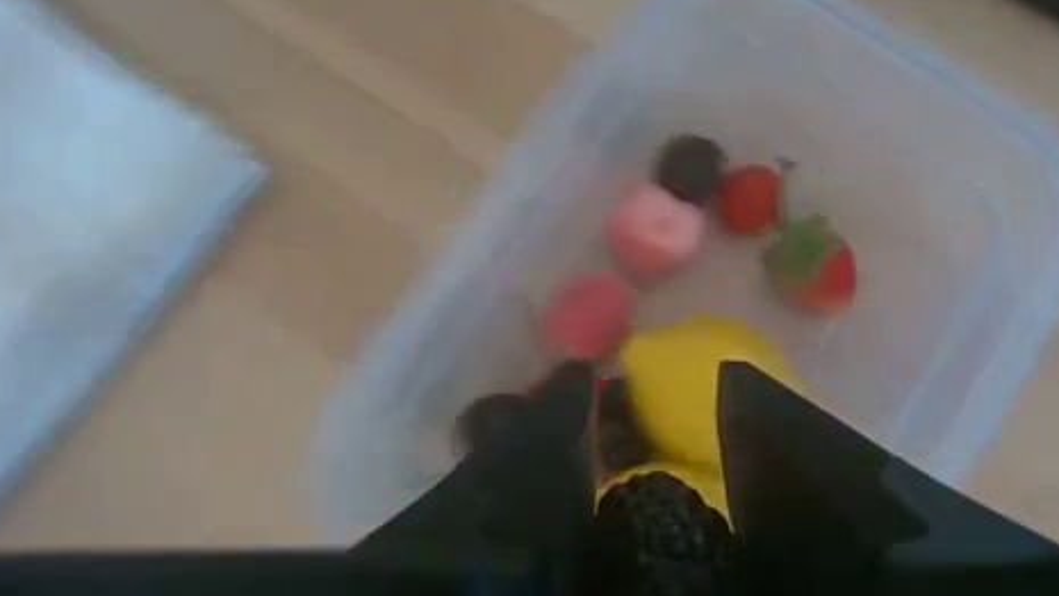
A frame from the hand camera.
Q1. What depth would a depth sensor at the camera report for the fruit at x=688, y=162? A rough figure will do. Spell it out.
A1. Twenty-five centimetres

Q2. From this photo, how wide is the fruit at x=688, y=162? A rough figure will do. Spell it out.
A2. Two centimetres

